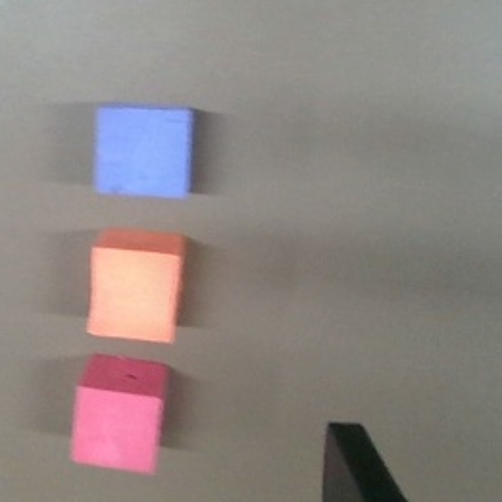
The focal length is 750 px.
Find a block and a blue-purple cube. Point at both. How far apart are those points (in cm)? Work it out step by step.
Block: pixel (122, 391), depth: about 52.8 cm
Blue-purple cube: pixel (143, 145), depth: about 49.7 cm
Difference across the image: about 17.3 cm
Depth difference = 52.8 - 49.7 = 3.1 cm
Distance = sqrt(difference across the image^2 + depth difference^2) = sqrt(17.3^2 + 3.1^2) = 17.6 cm
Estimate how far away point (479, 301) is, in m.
0.555
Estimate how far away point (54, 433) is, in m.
0.599
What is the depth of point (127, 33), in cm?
54.3
